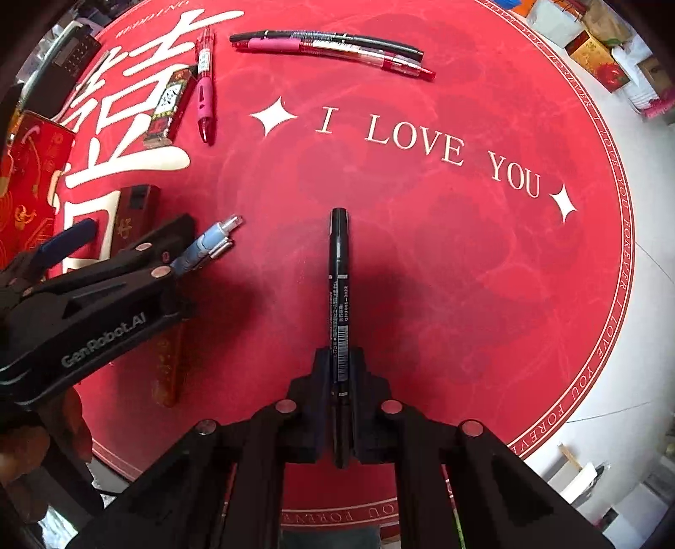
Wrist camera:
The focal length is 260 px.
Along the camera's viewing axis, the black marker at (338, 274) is 0.117 m out.
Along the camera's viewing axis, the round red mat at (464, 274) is 0.128 m out.
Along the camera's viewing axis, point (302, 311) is 0.131 m out.
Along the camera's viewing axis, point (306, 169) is 0.126 m out.
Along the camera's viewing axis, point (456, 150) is 0.123 m out.
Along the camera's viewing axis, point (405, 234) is 0.127 m out.
